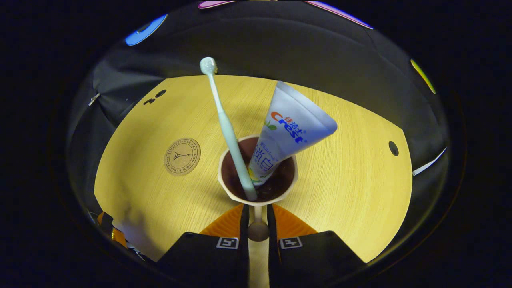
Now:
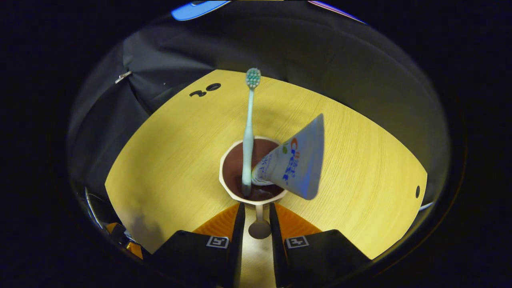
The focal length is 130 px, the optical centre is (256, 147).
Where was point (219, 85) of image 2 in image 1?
[165, 90]
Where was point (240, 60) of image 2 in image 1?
[180, 67]
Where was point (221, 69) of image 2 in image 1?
[169, 77]
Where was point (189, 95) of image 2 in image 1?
[143, 104]
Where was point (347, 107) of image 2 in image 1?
[271, 80]
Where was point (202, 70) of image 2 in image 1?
[154, 81]
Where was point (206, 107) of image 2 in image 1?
[153, 110]
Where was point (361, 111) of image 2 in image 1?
[286, 79]
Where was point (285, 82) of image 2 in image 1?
[214, 75]
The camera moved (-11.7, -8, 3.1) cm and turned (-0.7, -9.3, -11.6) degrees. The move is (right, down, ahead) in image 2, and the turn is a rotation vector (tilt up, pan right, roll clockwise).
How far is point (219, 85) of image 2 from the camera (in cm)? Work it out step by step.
Same point in image 1: (165, 90)
Lens distortion: too large to triangulate
Estimated depth ≈ 39.8 cm
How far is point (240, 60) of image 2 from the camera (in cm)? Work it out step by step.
Same point in image 1: (180, 67)
Lens distortion: too large to triangulate
Estimated depth ≈ 35.1 cm
